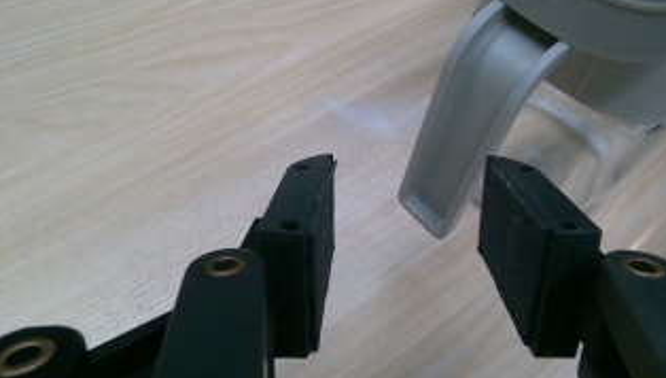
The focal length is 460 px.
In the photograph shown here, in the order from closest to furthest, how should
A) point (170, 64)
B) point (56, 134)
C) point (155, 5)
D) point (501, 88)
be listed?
point (501, 88), point (56, 134), point (170, 64), point (155, 5)

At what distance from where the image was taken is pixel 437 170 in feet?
0.451

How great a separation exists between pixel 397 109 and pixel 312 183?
129 millimetres

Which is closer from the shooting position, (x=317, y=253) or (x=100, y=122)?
(x=317, y=253)

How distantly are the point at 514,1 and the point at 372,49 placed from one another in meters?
0.144

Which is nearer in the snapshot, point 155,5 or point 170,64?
point 170,64

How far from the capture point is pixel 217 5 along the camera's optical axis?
0.256 meters

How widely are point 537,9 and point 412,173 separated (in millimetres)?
61

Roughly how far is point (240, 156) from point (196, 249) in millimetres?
45

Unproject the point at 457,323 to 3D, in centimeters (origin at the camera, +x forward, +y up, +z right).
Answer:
(15.6, -4.7, 4.3)

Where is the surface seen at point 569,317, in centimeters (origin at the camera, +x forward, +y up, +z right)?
(7.8, -2.3, 4.2)

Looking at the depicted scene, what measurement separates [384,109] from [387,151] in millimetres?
26

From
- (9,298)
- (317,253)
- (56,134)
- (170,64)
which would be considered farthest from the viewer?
(170,64)

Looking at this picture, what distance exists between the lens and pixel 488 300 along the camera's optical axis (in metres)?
0.162

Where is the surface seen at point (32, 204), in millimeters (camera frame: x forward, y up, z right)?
(179, -6, -109)

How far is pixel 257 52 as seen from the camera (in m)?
0.236

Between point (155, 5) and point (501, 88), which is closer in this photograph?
point (501, 88)

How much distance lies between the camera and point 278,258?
0.081 metres

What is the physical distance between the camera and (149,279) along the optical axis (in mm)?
164

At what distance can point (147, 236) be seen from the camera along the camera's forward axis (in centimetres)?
17.3

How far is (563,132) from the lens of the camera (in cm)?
21.2

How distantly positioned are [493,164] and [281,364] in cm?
9.2

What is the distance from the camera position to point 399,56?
0.240 m
